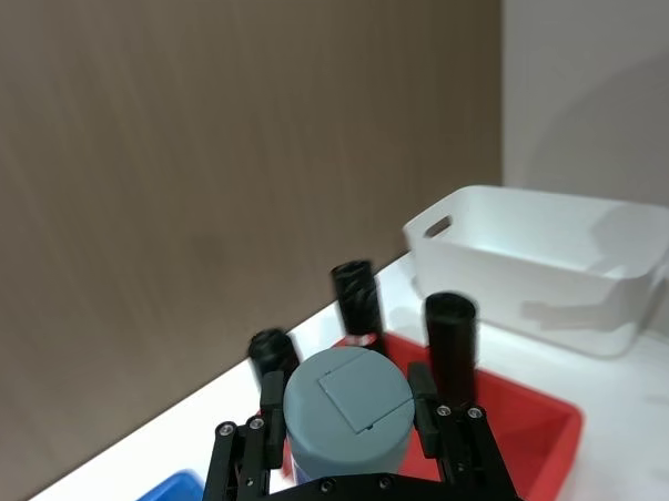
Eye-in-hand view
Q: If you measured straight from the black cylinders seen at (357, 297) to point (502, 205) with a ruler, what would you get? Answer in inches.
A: Roughly 14.7 inches.
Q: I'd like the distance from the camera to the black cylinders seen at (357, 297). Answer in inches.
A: About 17.1 inches from the camera.
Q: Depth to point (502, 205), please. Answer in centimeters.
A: I'd estimate 69.3 centimeters.
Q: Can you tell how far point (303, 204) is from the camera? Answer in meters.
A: Estimated at 0.614 meters.
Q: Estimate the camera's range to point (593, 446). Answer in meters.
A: Maybe 0.411 meters.
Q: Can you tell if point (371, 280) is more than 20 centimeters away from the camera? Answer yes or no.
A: Yes.
